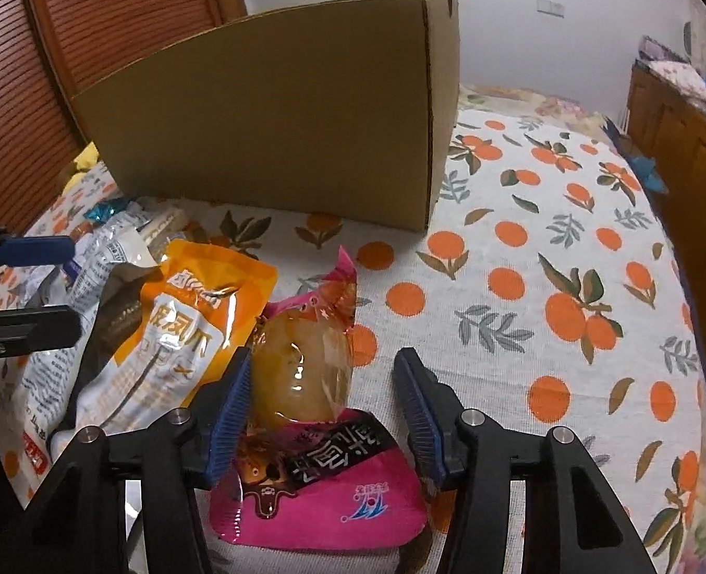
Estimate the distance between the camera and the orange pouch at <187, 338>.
about 115 mm

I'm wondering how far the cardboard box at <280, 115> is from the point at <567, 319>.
about 174 mm

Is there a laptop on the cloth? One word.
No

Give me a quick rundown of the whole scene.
A black gripper is open around a pink snack packet with a clear section showing something brownish inside. More snack packets are piled on the left, and a cardboard box stands behind them. Everything sits on a white cloth printed with oranges and leaves.

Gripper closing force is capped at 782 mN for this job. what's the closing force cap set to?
The closing force cap is 782 mN.

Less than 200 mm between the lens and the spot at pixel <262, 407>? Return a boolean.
true

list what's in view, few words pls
Snack packets, cardboard box, fruit-print cloth, gripper jaws, wooden furniture.

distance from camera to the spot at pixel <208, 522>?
about 91 mm

